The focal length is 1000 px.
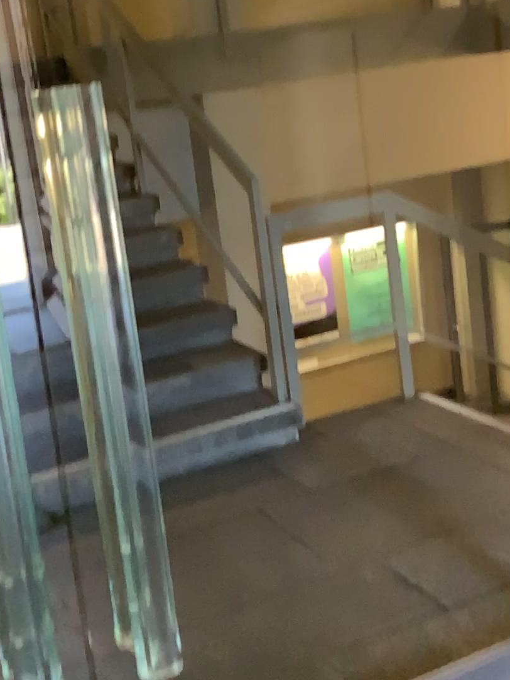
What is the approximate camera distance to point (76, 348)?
1869mm

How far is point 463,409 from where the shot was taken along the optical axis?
4.39 metres

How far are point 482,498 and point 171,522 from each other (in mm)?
1075

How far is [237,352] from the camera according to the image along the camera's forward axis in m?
4.44

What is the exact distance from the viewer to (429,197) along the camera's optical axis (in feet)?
15.1

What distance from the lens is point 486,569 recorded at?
302 centimetres

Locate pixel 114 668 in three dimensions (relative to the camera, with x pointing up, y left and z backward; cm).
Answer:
(-83, 36, -262)

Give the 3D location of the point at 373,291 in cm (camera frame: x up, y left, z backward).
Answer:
(22, -53, -445)

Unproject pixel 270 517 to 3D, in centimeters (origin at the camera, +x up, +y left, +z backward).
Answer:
(-61, -5, -352)

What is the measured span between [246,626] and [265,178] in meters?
1.87

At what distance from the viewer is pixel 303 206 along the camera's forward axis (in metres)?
4.29

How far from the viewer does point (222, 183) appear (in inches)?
157

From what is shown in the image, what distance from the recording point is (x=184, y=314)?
4653 millimetres

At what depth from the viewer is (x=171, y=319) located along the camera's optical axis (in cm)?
463
